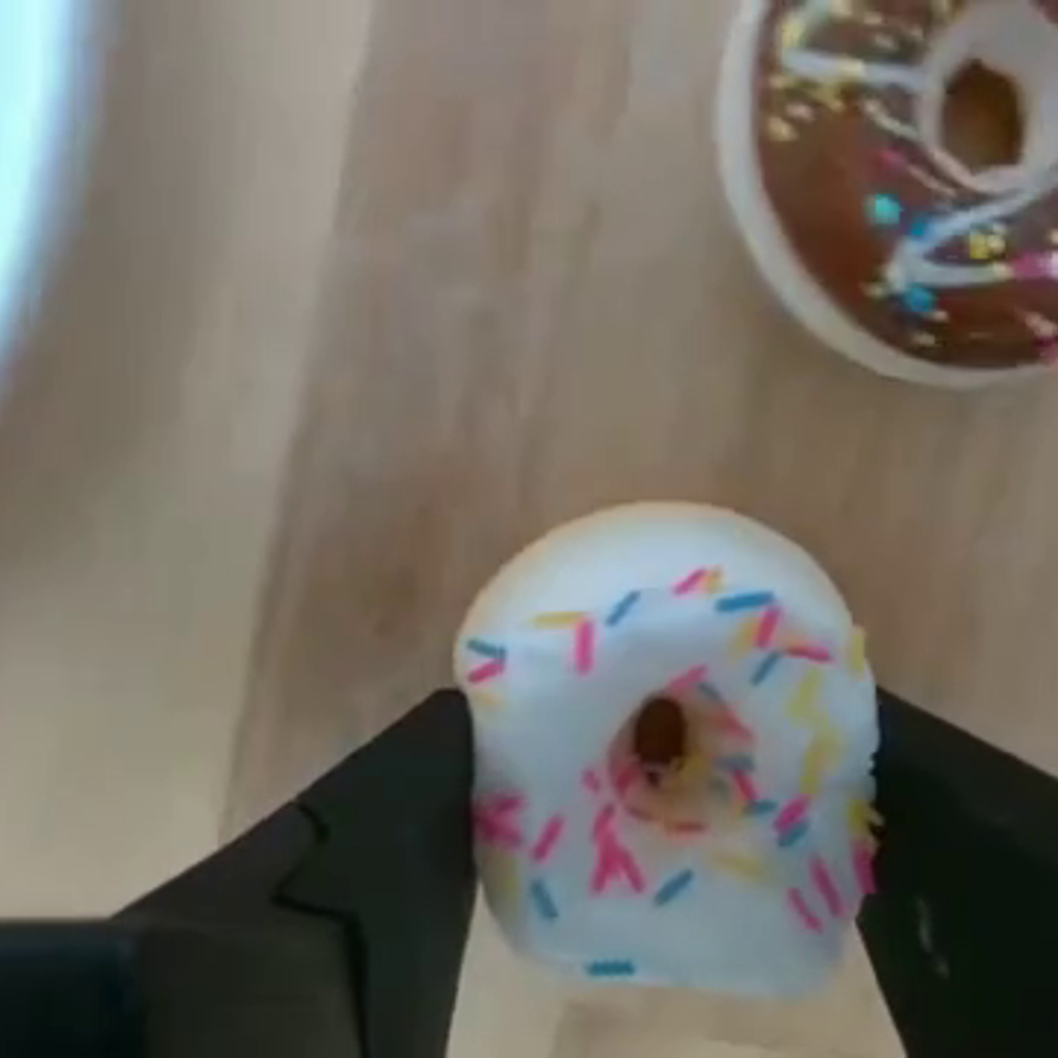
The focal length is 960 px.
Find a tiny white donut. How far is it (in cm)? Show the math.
Location: (659, 650)
Opposite edges: (667, 504), (667, 983)
Apparent span = 983 - 504 = 479 px
Actual span ≈ 5.1 cm
Depth = focal length × actual span / apparent span = 960 × 5.1 / 479 = 10.2 cm
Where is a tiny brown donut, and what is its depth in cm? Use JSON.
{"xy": [994, 151], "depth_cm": 8.8}
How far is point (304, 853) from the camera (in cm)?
6.7
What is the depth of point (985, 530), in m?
0.108
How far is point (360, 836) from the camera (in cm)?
6.9
